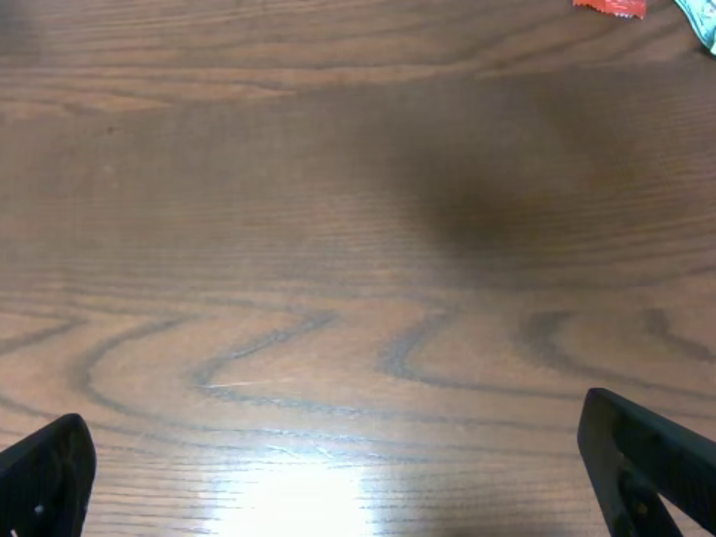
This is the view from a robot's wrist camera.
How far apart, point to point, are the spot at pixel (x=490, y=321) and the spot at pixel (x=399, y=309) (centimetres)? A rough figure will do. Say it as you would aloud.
Six centimetres.

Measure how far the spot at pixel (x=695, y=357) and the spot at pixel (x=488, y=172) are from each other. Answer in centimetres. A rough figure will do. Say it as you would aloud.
Eighteen centimetres.

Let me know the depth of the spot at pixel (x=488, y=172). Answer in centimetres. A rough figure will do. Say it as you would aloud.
Thirty-six centimetres.

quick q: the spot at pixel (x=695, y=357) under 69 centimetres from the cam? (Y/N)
Y.

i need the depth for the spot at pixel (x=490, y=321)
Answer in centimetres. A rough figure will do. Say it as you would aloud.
Thirty-three centimetres.

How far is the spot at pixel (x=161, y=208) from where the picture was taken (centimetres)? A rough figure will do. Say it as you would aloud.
Thirty-seven centimetres.

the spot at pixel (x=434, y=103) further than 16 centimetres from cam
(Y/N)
Y.

